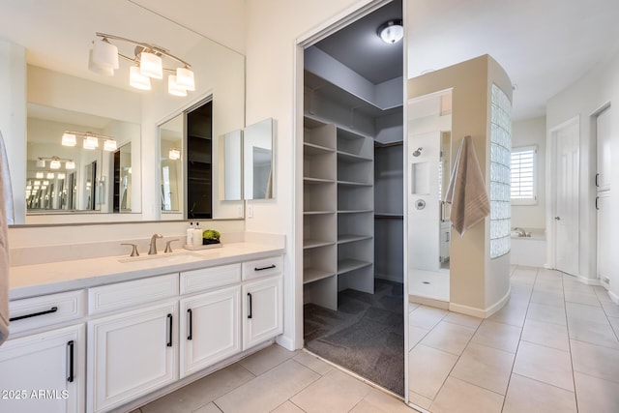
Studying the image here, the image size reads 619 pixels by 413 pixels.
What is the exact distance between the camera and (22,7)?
1.50 m

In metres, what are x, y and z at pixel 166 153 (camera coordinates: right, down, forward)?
(-1.11, -0.41, 2.10)

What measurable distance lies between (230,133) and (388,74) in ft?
7.95

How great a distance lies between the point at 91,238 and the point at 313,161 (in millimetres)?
2135

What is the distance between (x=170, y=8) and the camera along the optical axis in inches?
80.9

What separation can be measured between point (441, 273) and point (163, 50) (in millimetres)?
2465

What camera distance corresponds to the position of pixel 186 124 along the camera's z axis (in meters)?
2.22

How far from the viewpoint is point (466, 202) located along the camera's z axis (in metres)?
1.42

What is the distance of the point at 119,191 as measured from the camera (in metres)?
1.83

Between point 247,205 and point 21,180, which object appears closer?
point 21,180

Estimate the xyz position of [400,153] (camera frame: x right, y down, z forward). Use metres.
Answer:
(1.26, -0.73, 3.72)

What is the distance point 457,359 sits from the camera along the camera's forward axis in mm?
1501

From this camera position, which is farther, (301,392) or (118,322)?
(301,392)

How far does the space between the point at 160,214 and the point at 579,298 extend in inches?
99.2

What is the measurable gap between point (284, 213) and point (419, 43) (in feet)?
4.72

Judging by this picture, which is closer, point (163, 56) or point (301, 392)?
point (301, 392)

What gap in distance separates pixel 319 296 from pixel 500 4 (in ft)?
8.95

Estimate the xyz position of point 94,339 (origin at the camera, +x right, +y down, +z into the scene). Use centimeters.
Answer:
(-102, 63, 129)

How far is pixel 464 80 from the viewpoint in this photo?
55.7 inches

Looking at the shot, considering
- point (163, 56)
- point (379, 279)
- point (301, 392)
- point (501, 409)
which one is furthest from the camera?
point (379, 279)

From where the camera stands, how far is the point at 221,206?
2.40 meters

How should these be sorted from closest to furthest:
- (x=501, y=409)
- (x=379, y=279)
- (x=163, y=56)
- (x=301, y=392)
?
1. (x=501, y=409)
2. (x=301, y=392)
3. (x=163, y=56)
4. (x=379, y=279)

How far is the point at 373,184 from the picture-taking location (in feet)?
11.2
